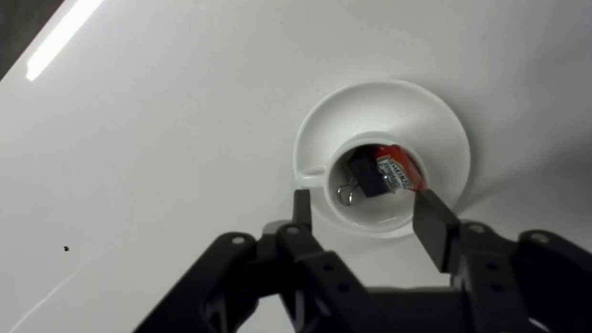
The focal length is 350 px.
depth to the round white tea cup at (381, 215):
9 inches.
range point (297, 67) to the round white tea cup at (381, 215):
5 inches.
point (34, 303) depth value:
17 inches.
distance camera to point (448, 261):
5 inches.
point (306, 231) distance from viewpoint:
5 inches.
line length point (448, 261) to point (74, 21):
12 inches.
how much farther point (37, 317) is than point (74, 21):
7 inches.
